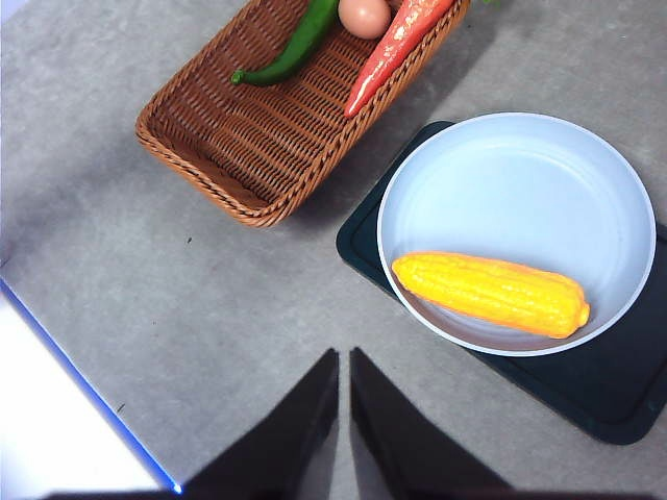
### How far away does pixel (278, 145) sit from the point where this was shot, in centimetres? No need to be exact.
46 cm.

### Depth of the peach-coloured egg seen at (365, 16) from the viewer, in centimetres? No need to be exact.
45 cm.

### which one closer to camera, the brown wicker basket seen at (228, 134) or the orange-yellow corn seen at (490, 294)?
The orange-yellow corn.

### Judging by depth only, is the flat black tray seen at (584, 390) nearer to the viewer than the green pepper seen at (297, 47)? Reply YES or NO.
YES.

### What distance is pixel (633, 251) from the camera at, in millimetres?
341 mm.

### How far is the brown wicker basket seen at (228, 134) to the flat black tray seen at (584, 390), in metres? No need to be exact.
0.39 m.

